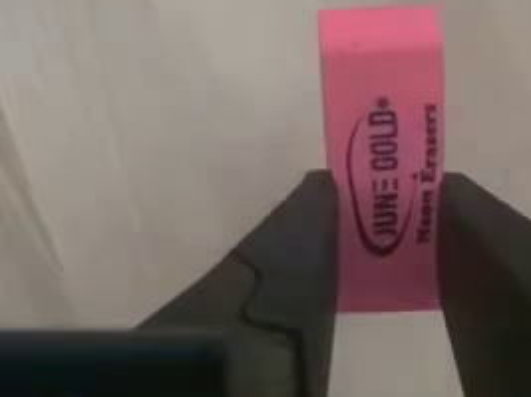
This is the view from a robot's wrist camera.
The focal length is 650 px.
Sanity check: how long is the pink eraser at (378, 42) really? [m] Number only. 0.048
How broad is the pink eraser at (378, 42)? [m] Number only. 0.018
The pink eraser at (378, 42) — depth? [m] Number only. 0.099
